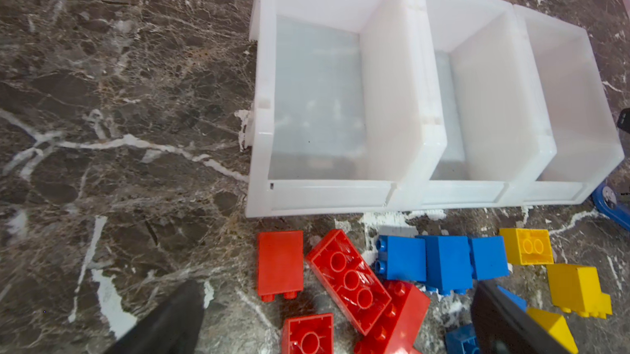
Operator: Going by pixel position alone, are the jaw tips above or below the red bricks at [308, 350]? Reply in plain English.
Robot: The jaw tips appear above the red bricks at [308, 350] in the picture.
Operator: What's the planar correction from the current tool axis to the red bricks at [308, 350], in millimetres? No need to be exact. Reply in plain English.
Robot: Translate 16 mm to the left and 118 mm down.
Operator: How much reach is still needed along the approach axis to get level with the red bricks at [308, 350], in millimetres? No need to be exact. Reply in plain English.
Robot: 48 mm forward.
